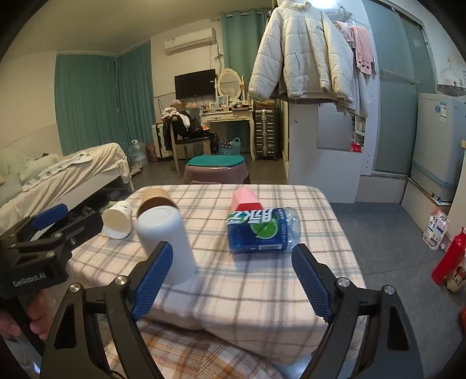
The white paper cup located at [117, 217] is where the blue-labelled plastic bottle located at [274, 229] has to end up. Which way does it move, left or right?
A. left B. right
A
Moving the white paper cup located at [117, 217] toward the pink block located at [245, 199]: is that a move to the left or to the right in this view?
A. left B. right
B
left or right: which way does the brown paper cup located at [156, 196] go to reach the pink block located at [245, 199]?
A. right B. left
A
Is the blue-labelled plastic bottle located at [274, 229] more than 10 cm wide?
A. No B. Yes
A
